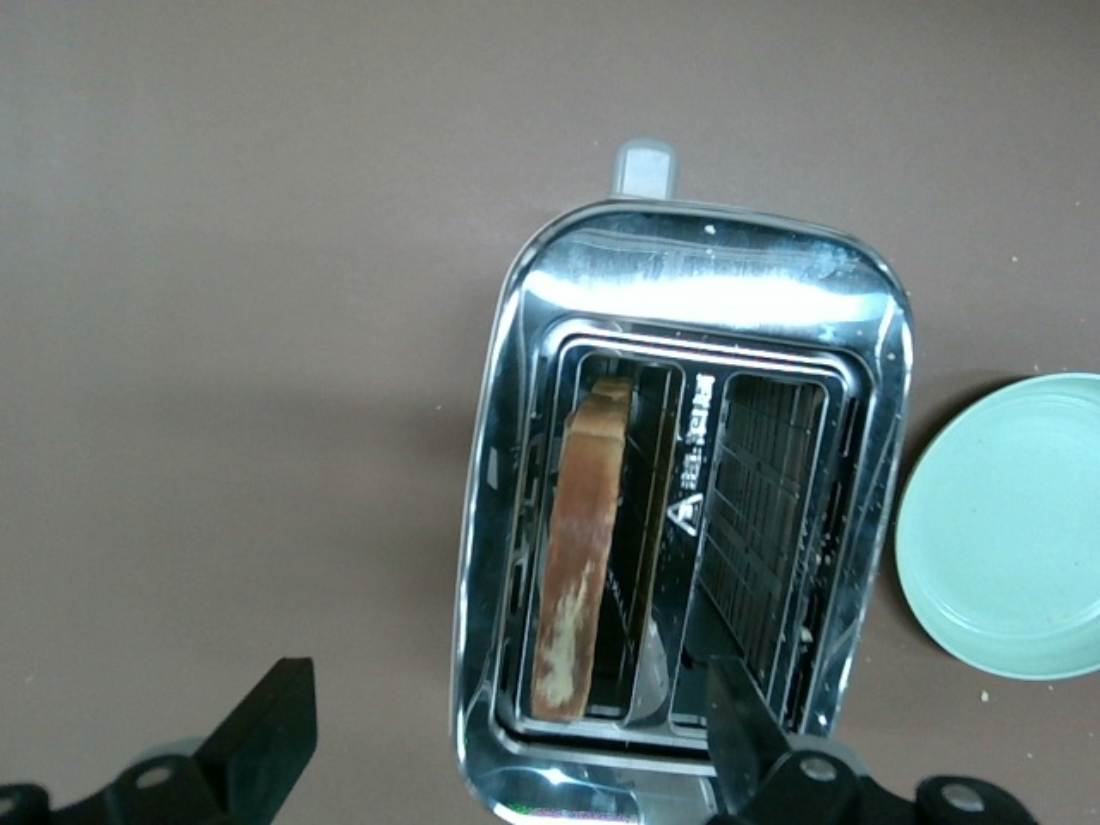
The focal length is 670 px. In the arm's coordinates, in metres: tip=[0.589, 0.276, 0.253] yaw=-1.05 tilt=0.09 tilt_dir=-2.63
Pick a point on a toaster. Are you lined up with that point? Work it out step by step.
Toaster: at (688, 310)
Spot straight below the gripper: (527, 552)
Error right in the picture ≈ 0.058 m
Error up in the picture ≈ 0.085 m
Picture right, in the arm's axes = (cos(yaw), sin(yaw)) = (cos(-1.05), sin(-1.05)) = (0.498, -0.867)
Picture up, in the arm's axes = (-sin(yaw), cos(yaw)) = (0.867, 0.498)
Move = error right × picture right + error up × picture up = 0.058 × (0.498, -0.867) + 0.085 × (0.867, 0.498) = (0.103, -0.008) m
New position = tip + move = (0.589, 0.276) + (0.103, -0.008) = (0.692, 0.268) m
Distance to move = √(0.103² + (-0.008)²) = 0.103 m
Lined up (within 0.02 m)? 0.103 ≥ 0.02, so no
